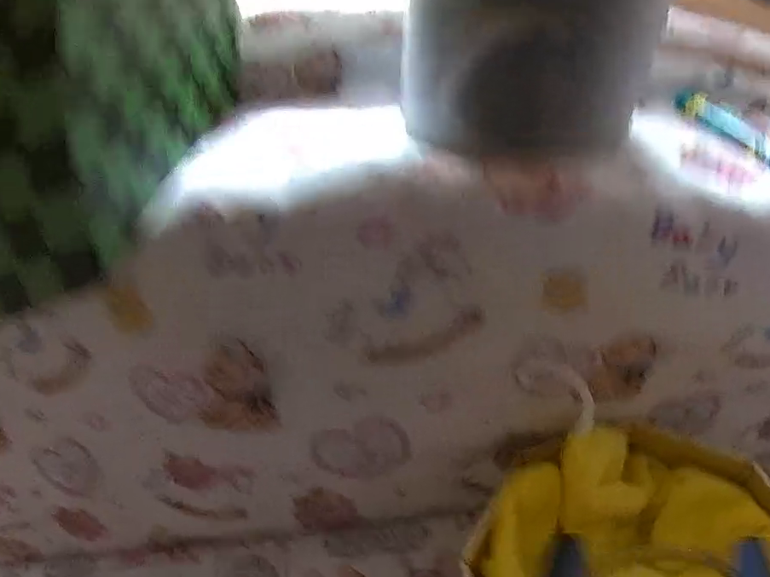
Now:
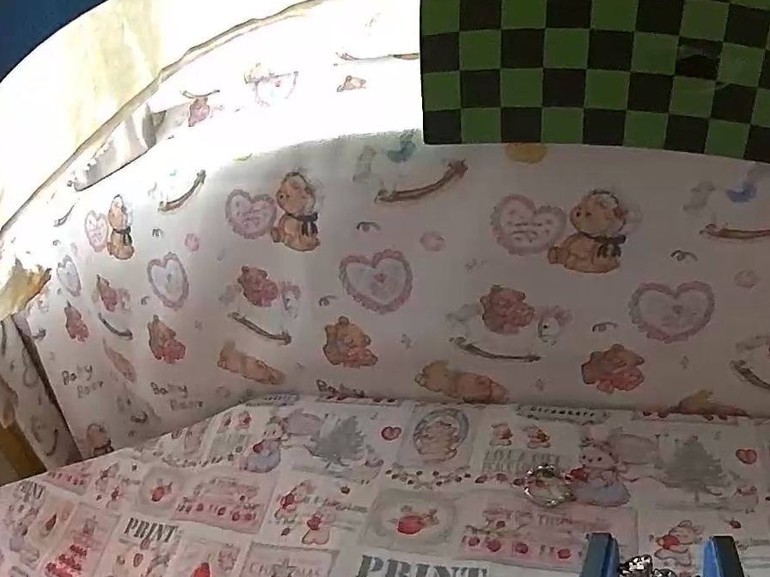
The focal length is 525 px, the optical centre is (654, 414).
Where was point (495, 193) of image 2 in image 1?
out of view
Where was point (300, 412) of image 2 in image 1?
out of view
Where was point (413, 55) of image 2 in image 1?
out of view
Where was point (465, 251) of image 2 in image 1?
out of view
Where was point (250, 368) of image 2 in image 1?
out of view
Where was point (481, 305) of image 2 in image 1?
out of view
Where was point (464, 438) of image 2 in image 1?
out of view
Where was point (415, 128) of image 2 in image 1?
out of view
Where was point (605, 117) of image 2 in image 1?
out of view
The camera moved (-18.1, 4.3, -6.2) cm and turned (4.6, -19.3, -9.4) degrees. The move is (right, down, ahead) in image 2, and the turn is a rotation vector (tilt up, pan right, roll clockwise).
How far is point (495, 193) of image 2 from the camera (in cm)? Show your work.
Same point in image 1: out of view, so can't triangulate
Depth by eye ~ 17.8 cm
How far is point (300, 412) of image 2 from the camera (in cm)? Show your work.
Same point in image 1: out of view, so can't triangulate
Depth by eye ~ 23.2 cm
